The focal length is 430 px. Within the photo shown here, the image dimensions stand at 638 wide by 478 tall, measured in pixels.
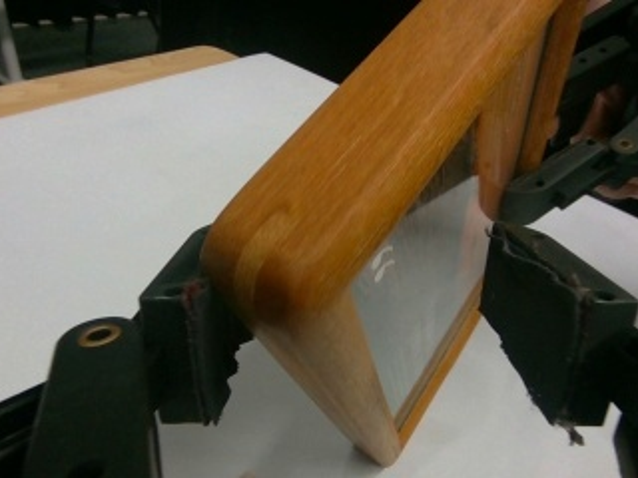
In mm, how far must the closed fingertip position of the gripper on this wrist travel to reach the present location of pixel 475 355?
175

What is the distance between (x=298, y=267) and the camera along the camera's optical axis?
0.205ft

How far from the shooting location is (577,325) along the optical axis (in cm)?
6.9

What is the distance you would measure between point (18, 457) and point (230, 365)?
35mm

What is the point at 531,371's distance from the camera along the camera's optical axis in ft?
0.270

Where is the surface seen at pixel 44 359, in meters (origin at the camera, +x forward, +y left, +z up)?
(0.199, 0.126, -0.055)

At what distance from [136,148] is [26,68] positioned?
5.700 ft

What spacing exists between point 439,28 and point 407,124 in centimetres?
2.4

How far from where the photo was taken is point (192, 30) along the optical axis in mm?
1354

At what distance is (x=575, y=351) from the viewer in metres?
0.070

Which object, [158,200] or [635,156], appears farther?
[158,200]

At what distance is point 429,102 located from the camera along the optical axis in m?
0.072

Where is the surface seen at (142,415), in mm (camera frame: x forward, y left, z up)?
(53, 21, -22)

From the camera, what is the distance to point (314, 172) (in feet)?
0.229

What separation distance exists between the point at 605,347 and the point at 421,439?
158 mm

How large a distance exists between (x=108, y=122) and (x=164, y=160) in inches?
2.77

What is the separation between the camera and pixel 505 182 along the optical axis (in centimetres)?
16.2

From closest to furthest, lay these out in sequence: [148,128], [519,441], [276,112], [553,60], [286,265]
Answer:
1. [286,265]
2. [553,60]
3. [519,441]
4. [148,128]
5. [276,112]

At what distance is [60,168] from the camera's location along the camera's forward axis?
0.305 metres

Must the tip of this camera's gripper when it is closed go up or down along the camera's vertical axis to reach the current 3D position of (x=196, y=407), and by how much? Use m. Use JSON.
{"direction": "down", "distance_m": 0.027}

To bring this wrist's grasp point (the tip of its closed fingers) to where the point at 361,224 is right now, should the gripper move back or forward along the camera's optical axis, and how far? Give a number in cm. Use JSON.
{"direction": "back", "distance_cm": 4.7}

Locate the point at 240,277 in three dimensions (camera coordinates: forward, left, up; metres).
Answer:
(0.067, 0.012, -0.006)

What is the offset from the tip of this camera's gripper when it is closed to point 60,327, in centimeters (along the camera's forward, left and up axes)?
(10.2, 13.8, -4.1)

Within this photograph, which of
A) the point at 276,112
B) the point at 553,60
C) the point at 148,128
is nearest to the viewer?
the point at 553,60

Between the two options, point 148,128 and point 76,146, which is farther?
point 148,128

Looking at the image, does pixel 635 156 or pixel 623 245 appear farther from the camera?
pixel 623 245
